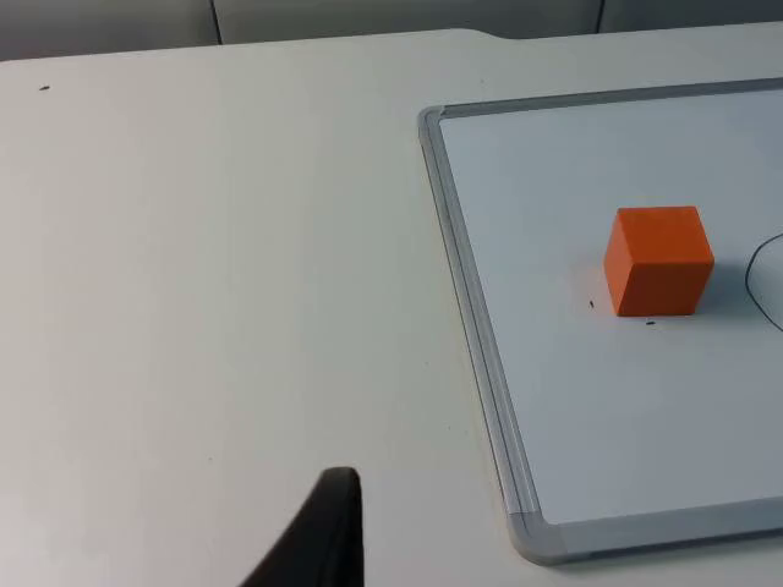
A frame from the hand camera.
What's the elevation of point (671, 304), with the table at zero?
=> 0.8 inches
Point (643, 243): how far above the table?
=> 2.4 inches
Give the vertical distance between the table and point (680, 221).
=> 2.4 inches
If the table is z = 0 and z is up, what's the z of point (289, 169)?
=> 0.0 inches
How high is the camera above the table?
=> 14.8 inches
